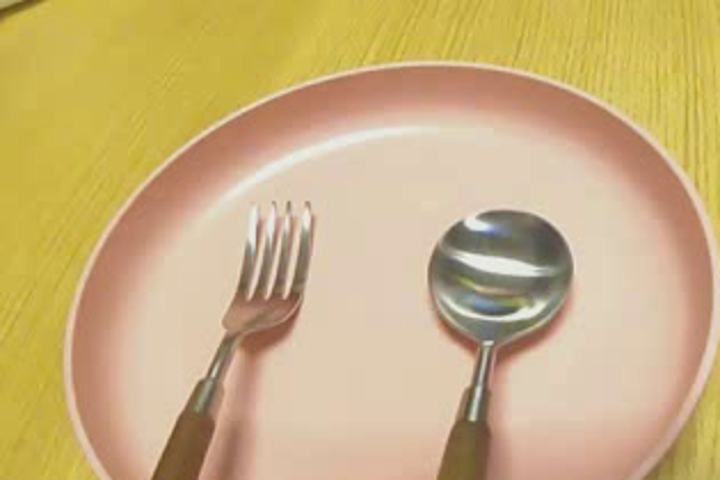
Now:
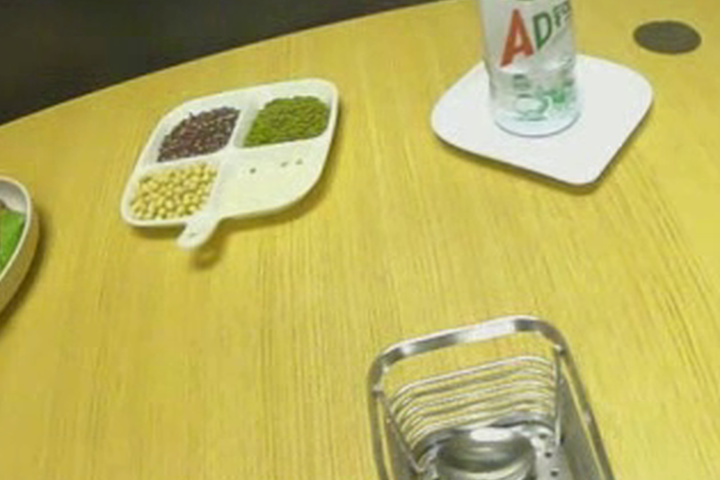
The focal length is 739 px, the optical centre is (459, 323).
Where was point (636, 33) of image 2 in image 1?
out of view
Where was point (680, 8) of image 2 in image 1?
out of view
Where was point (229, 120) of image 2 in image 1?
out of view
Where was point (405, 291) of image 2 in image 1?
out of view
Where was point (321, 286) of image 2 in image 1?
out of view
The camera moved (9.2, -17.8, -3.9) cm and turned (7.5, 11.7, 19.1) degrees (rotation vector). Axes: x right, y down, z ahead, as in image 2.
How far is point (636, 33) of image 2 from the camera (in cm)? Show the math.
Match in image 1: out of view, so can't triangulate
Depth ≈ 56.7 cm
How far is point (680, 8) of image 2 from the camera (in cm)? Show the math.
Match in image 1: out of view, so can't triangulate
Depth ≈ 59.1 cm
